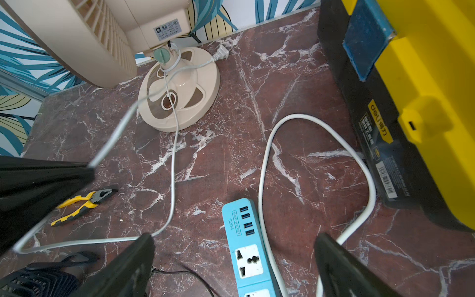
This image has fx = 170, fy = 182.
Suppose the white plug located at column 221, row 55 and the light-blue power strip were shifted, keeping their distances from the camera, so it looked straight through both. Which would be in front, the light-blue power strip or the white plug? The light-blue power strip
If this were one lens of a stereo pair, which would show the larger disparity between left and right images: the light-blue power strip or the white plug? The light-blue power strip
